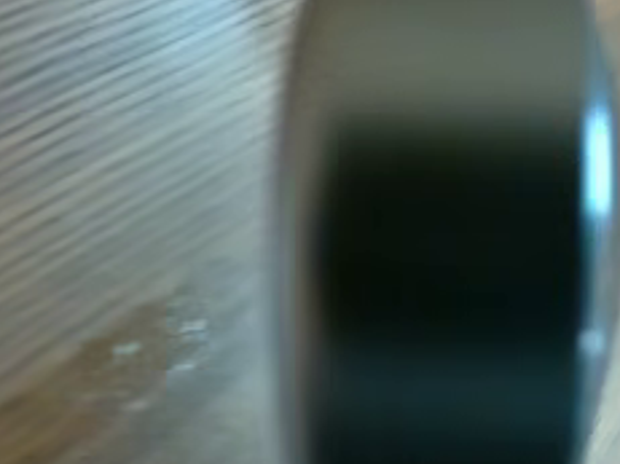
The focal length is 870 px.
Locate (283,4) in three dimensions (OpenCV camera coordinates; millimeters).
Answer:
(-5, -49, 190)

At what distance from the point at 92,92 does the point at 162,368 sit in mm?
53

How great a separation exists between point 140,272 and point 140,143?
0.024m

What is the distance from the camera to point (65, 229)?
0.517 feet

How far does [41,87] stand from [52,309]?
0.038 metres

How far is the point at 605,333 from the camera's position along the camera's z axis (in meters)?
0.310

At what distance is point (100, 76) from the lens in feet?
0.528

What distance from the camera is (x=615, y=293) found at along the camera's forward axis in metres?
0.314

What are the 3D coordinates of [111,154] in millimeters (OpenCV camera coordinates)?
(-35, -14, 163)

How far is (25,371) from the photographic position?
154 mm

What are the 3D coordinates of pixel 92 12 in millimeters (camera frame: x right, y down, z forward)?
(-37, -38, 159)

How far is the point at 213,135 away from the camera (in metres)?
0.179

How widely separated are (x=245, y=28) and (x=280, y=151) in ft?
0.088

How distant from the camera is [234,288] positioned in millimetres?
184

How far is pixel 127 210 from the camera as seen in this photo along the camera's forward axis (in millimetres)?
166

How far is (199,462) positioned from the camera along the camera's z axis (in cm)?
18.0
